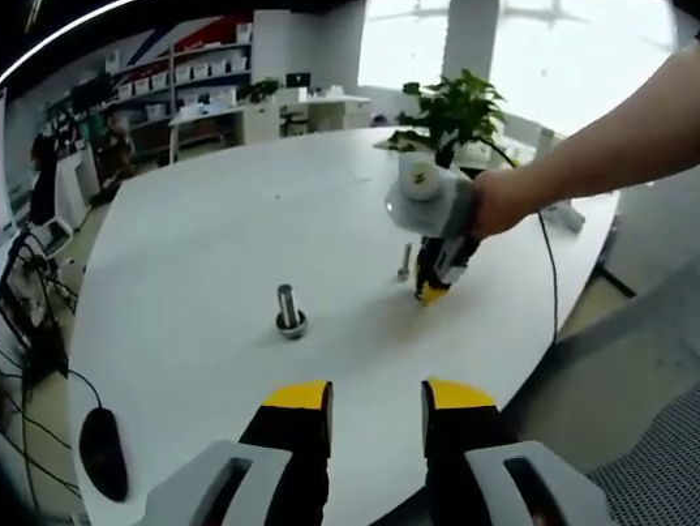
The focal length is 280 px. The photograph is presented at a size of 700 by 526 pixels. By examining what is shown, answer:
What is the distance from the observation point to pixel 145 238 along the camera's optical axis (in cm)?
47.7

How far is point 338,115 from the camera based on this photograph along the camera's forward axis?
312.1cm

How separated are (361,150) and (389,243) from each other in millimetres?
609

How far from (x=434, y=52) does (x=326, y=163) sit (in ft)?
10.334

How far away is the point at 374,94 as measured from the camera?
371.8 centimetres

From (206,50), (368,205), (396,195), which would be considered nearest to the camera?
(396,195)

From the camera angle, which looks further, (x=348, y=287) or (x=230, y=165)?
(x=230, y=165)

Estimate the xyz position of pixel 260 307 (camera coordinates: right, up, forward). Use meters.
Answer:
(-0.120, -0.059, 0.353)

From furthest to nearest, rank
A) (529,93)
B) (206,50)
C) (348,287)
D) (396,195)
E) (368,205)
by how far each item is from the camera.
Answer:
1. (206,50)
2. (529,93)
3. (368,205)
4. (348,287)
5. (396,195)

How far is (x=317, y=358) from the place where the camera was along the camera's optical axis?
0.297 meters

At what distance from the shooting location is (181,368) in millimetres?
267

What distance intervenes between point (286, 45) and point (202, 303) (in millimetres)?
5722

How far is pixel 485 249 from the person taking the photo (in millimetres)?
478

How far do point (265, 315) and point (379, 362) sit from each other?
0.515 ft

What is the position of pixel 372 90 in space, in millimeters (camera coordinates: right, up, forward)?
(302, 2700, 3734)

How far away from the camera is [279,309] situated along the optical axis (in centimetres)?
35.2

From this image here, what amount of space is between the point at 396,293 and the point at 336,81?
5.168 metres

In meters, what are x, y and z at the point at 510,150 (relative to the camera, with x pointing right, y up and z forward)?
(0.898, 0.639, 1.283)

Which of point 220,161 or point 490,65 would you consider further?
point 490,65

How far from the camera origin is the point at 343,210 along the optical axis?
0.572 metres

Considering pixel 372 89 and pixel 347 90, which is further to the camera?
pixel 347 90

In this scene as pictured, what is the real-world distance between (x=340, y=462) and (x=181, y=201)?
67.6 cm

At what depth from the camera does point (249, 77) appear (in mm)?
4104
